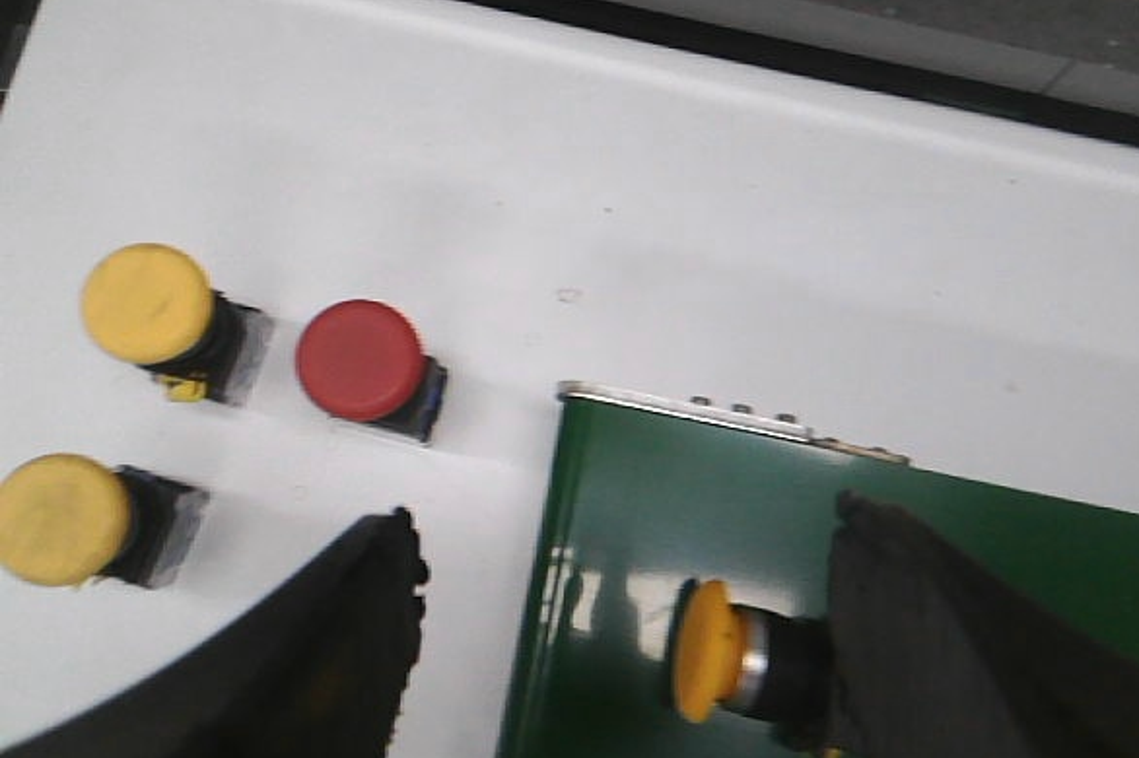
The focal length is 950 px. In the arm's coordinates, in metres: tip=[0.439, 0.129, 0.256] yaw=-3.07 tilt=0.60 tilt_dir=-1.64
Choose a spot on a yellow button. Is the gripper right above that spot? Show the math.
Yellow button: pixel (63, 502)
Where the gripper would land: (547, 598)
Error right in the picture ≈ -0.140 m
Error up in the picture ≈ 0.024 m
Picture right, in the arm's axes = (cos(yaw), sin(yaw)) = (cos(-3.07), sin(-3.07)) = (-0.997, -0.072)
Picture up, in the arm's axes = (-sin(yaw), cos(yaw)) = (0.072, -0.997)
Move = error right · picture right + error up · picture up = -0.140 · (-0.997, -0.072) + 0.024 · (0.072, -0.997) = (0.141, -0.014) m
New position = tip + move = (0.439, 0.129) + (0.141, -0.014) = (0.580, 0.115) m
Length of the move = √(0.141² + (-0.014)²) = 0.142 m
Lined up (within 0.02 m)? 0.142 ≥ 0.02, so no
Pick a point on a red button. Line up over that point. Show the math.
Red button: pixel (360, 360)
Where the gripper would land: (547, 598)
Error right in the picture ≈ -0.060 m
Error up in the picture ≈ 0.069 m
Picture right, in the arm's axes = (cos(yaw), sin(yaw)) = (cos(-3.07), sin(-3.07)) = (-0.997, -0.072)
Picture up, in the arm's axes = (-sin(yaw), cos(yaw)) = (0.072, -0.997)
Move = error right · picture right + error up · picture up = -0.060 · (-0.997, -0.072) + 0.069 · (0.072, -0.997) = (0.065, -0.064) m
New position = tip + move = (0.439, 0.129) + (0.065, -0.064) = (0.504, 0.065) m
Length of the move = √(0.065² + (-0.064)²) = 0.091 m
Lined up before the move (within 0.02 m)? 0.091 ≥ 0.02, so no
